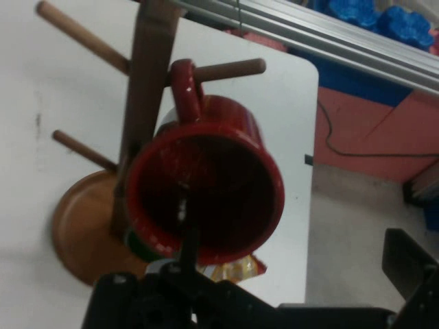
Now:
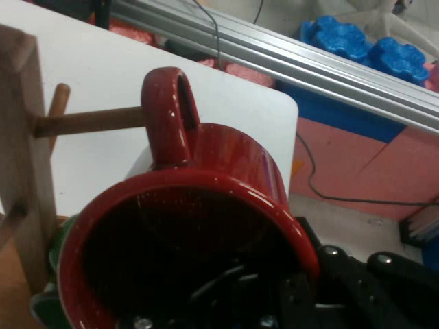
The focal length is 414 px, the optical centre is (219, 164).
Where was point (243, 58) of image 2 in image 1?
[260, 27]
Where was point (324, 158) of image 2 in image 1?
[333, 123]
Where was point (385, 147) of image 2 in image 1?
[392, 111]
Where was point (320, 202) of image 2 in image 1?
[329, 166]
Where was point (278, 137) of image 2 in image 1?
[301, 99]
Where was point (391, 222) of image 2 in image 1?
[395, 184]
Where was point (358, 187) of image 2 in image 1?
[365, 150]
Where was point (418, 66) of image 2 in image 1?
[423, 33]
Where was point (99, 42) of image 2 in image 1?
hidden
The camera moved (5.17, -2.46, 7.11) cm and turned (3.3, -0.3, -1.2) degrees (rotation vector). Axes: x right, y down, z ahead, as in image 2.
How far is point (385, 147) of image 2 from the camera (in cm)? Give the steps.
Same point in image 1: (392, 111)
Lens distortion: small
Corrected for the turn = (392, 111) rotated by (-3.3, 0.3, 1.2) degrees = (394, 139)
Parallax in x = 394 − 385 = 9 px, too small to triangulate
Estimated depth ≈ 104.1 cm
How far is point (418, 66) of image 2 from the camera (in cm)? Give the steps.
Same point in image 1: (423, 33)
Lens distortion: small
Corrected for the turn = (423, 33) rotated by (-3.3, 0.3, 1.2) degrees = (425, 63)
Parallax in x = 425 − 418 = 7 px, too small to triangulate
Estimated depth ≈ 93.7 cm
